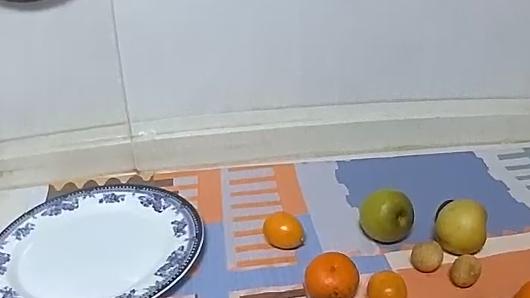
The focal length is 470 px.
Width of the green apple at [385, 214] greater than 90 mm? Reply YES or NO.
NO
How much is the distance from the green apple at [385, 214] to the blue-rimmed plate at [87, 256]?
roughly 274 mm
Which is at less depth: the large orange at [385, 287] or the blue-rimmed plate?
the large orange
